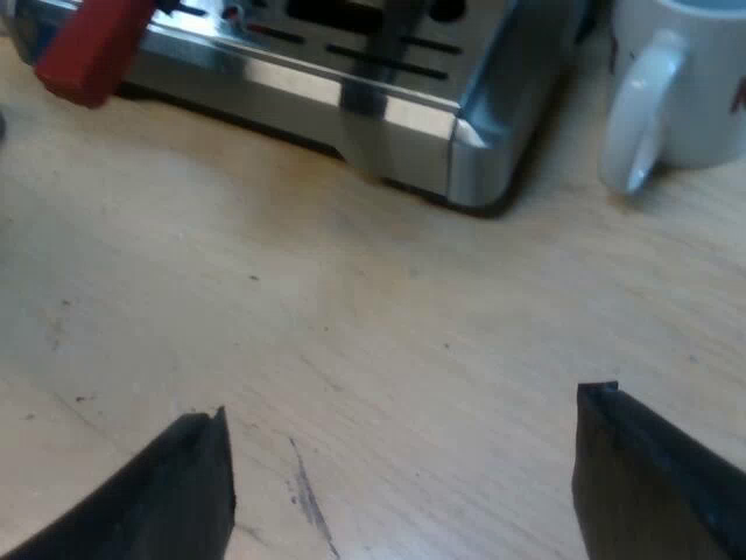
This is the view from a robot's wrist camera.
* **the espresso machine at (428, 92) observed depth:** 13.2 inches.
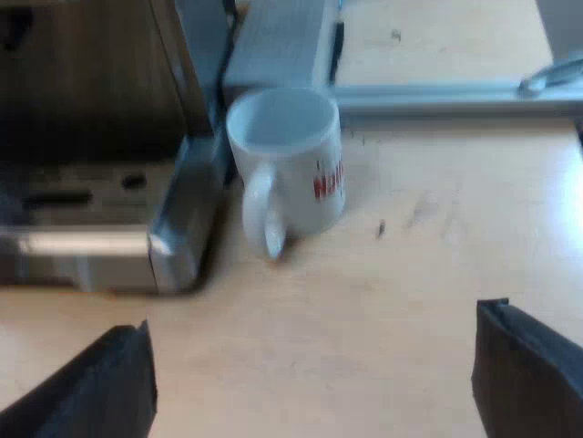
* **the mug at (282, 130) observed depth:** 17.5 inches.
